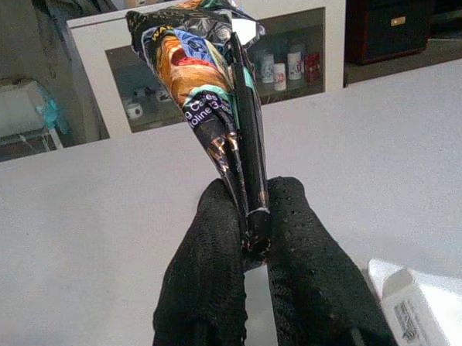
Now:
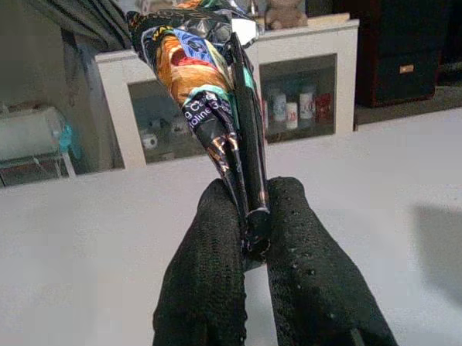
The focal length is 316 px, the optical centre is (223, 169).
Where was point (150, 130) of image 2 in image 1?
[135, 99]
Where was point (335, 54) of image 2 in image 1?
[323, 8]
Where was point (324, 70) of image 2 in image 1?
[312, 26]
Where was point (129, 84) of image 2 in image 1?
[108, 52]
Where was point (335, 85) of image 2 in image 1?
[324, 42]
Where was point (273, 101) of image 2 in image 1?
[260, 63]
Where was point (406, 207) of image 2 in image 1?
[395, 164]
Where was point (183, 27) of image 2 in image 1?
moved
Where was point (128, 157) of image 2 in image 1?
[114, 129]
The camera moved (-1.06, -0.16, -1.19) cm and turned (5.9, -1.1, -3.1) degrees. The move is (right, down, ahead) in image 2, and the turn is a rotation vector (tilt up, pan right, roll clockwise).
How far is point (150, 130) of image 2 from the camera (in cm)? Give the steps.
Same point in image 1: (135, 99)
Lens distortion: small
Without the rotation = (135, 99) rotated by (-5.9, 1.1, 3.1) degrees = (146, 128)
Shift in x = 146 - 150 = -4 px, too small to triangulate
Estimated depth ~ 90.0 cm
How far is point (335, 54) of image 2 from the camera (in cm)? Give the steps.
Same point in image 1: (323, 8)
Lens distortion: small
Without the rotation = (323, 8) rotated by (-5.9, 1.1, 3.1) degrees = (333, 52)
Shift in x = 333 - 335 = -2 px, too small to triangulate
Estimated depth ~ 88.5 cm
